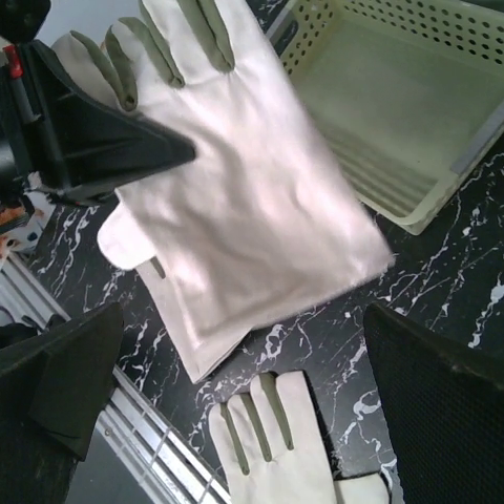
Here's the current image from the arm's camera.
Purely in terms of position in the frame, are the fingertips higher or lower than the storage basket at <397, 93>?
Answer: lower
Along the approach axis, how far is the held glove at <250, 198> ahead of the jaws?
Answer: 4.4 inches
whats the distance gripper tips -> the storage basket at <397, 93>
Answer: 17.1 inches
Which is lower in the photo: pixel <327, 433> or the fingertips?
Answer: pixel <327, 433>
